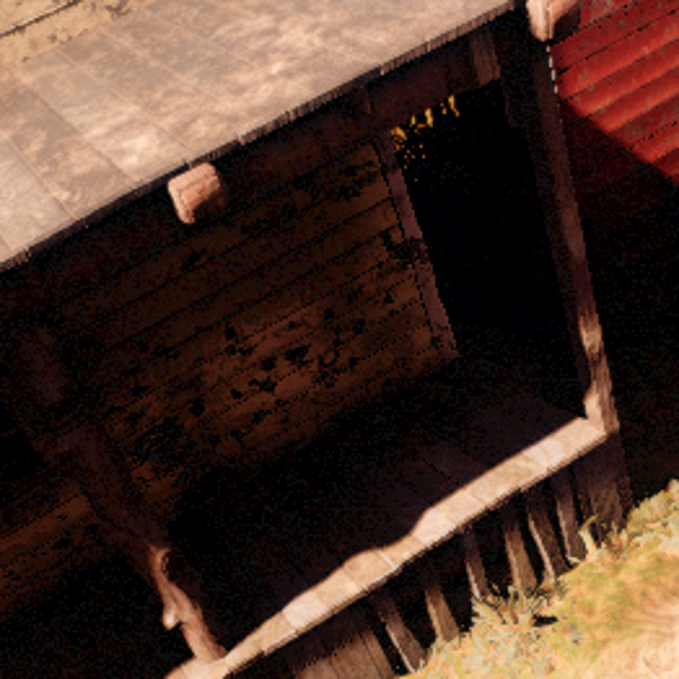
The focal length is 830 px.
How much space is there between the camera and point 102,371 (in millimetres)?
6110

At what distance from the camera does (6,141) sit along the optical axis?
4575 millimetres

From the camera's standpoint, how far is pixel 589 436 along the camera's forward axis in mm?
5688

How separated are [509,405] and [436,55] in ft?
9.28

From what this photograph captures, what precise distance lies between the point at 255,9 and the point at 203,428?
291cm

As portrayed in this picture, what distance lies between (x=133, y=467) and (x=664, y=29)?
571cm

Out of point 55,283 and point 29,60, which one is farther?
point 29,60

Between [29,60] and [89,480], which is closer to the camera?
[89,480]

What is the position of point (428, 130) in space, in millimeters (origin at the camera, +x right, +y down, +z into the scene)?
(920, -2000, 9234)

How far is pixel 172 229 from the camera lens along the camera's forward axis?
404cm

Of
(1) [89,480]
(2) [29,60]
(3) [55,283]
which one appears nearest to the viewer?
(3) [55,283]

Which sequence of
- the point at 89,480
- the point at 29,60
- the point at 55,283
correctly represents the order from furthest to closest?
the point at 29,60
the point at 89,480
the point at 55,283

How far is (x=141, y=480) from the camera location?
21.0 ft

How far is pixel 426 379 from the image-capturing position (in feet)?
23.7

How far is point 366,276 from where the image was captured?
6875 millimetres

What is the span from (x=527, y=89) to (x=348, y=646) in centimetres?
351

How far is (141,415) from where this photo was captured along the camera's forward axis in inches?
248

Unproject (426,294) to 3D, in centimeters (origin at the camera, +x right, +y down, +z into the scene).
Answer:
(72, -30, 711)

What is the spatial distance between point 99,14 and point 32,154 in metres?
1.73

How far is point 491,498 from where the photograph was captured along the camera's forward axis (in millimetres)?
5424

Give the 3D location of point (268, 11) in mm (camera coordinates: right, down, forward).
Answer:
(-388, -1693, 5057)

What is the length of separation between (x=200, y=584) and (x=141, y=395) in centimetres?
185
